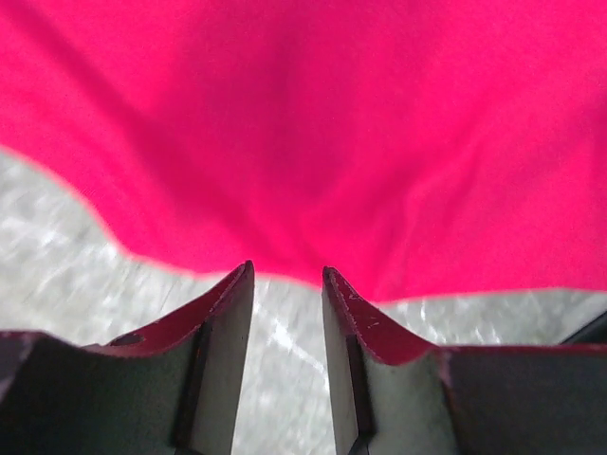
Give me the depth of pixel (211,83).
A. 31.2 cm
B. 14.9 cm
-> B
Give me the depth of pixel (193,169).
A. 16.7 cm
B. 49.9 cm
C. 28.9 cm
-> A
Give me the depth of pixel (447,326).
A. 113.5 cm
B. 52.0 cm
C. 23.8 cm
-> C
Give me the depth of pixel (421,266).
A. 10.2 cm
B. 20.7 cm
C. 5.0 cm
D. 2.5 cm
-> B
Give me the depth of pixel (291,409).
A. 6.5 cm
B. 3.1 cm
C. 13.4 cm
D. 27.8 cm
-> D
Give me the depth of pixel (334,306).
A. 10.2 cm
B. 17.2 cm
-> A
